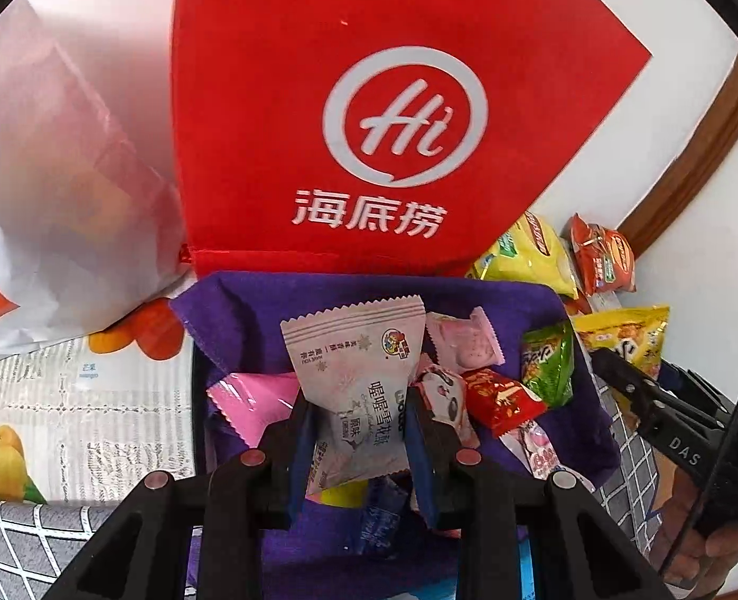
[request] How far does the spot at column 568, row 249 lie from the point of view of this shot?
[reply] about 45.4 centimetres
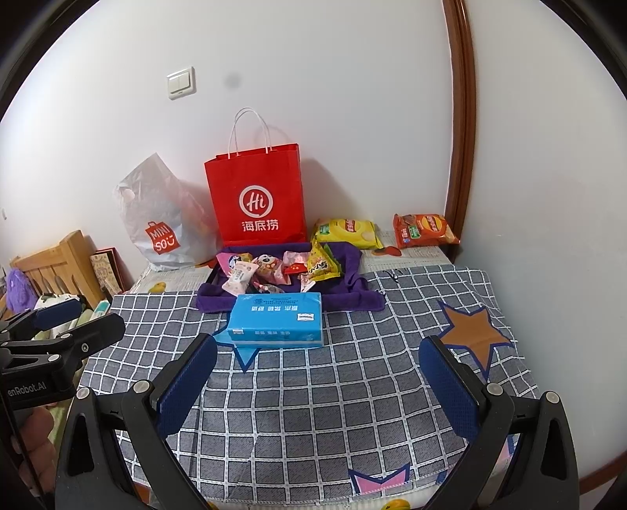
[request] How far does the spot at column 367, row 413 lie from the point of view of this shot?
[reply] about 28.7 centimetres
